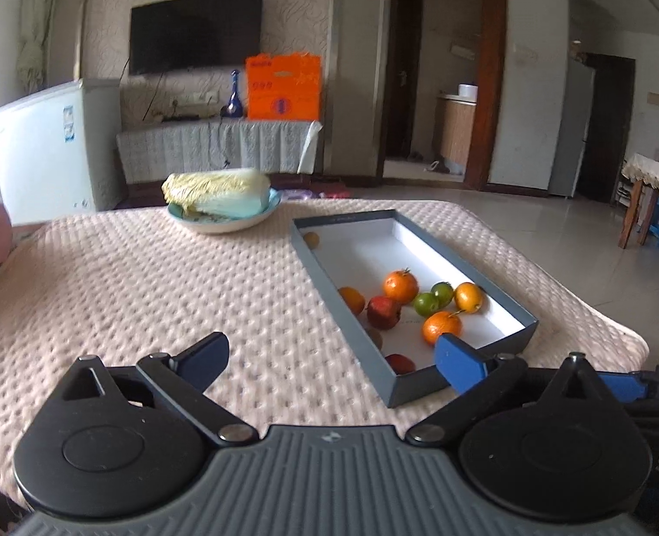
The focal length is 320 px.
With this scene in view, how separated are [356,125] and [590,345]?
2.125 meters

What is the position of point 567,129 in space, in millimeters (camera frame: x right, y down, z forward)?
(2332, -1340, 2328)

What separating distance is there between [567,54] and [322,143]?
2515mm

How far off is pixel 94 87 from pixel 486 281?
80.24 inches

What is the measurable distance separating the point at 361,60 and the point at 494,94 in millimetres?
1130

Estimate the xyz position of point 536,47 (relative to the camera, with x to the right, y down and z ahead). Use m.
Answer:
(1.774, -1.869, 1.857)

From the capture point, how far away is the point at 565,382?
0.069m

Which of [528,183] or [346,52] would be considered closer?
[346,52]

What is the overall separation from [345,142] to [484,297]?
2033 millimetres

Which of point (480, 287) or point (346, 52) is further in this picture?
point (346, 52)

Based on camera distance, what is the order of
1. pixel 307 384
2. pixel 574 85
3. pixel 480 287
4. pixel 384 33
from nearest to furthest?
1. pixel 307 384
2. pixel 480 287
3. pixel 384 33
4. pixel 574 85

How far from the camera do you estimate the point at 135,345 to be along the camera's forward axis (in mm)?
280

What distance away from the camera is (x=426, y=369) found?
228 mm

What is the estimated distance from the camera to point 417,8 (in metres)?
2.583

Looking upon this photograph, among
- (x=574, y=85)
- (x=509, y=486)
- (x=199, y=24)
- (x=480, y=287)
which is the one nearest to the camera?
(x=509, y=486)

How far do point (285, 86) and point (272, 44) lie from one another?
1.794 ft

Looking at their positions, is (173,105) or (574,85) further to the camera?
(574,85)

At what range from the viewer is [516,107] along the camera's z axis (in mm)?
2168

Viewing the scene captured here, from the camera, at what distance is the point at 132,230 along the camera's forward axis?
1.639 feet

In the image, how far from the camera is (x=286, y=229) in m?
0.528

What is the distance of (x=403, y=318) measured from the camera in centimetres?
33.8

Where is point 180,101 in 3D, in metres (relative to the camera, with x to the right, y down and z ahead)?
(-1.018, -1.123, 1.834)

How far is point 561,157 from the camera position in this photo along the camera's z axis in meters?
2.494
